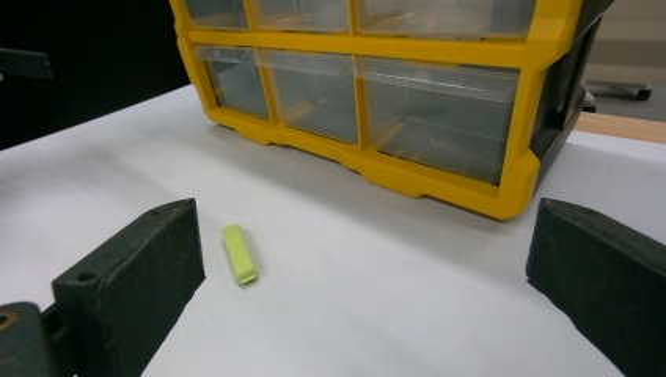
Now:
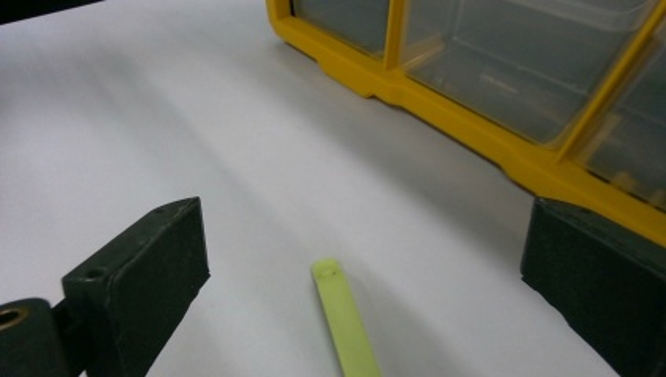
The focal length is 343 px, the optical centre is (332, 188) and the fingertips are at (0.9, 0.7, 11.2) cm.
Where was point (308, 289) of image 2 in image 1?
[220, 243]
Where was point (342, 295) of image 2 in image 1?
[237, 239]
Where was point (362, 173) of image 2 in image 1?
[260, 183]
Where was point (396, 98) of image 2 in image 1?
[281, 139]
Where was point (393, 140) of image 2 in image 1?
[282, 164]
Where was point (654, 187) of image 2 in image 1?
[414, 152]
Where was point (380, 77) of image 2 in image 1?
[271, 129]
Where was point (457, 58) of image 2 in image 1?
[323, 112]
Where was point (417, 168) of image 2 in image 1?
[295, 175]
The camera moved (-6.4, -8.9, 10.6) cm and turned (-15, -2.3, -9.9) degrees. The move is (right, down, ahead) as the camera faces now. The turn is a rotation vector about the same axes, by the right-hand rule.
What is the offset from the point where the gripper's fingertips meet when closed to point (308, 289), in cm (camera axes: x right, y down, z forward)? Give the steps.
Match in image 1: (220, 243)
Lens distortion: small
With the camera's turn undone = (220, 243) rotated by (15, 2.3, 9.9) degrees = (235, 134)
Disparity in y = 134 - 289 = -155 px
Pixels from centre = 134 - 188 = -54 px
Depth = (focal length · move down - pixels from centre · move ahead) / disparity = (343 · (-8.9) - (-54) · 10.6) / (-155) = (-3052.7 - (-572.4)) / (-155) = -2480.3 / (-155) = 16.0 cm
Right of the camera = (x - centre x) · depth / focal length = (308 - 332) · 16.0 / 343 = -1.1 cm
Down from the camera = (y - centre y) · depth / focal length = (289 - 188) · 16.0 / 343 = 4.7 cm
Offset = (right, down, depth) - fingertips = (-1.1, 4.7, 16.0) - (0.9, 0.7, 11.2) = (-2.0, 4.0, 4.8) cm
Would the fingertips close on that exact spot? no
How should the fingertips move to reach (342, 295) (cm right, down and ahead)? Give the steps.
Match in image 1: (237, 239)
Lens distortion: small
With the camera's turn undone = (237, 239) rotated by (15, 2.3, 9.9) degrees = (252, 133)
Disparity in y = 133 - 295 = -162 px
Pixels from centre = 133 - 188 = -55 px
Depth = (focal length · move down - pixels from centre · move ahead) / disparity = (343 · (-8.9) - (-55) · 10.6) / (-162) = (-3052.7 - (-583)) / (-162) = -2469.7 / (-162) = 15.2 cm
Right of the camera = (x - centre x) · depth / focal length = (342 - 332) · 15.2 / 343 = 0.4 cm
Down from the camera = (y - centre y) · depth / focal length = (295 - 188) · 15.2 / 343 = 4.7 cm
Offset = (right, down, depth) - fingertips = (0.4, 4.7, 15.2) - (0.9, 0.7, 11.2) = (-0.5, 4.0, 4.0) cm
Would the fingertips close on that exact spot? no
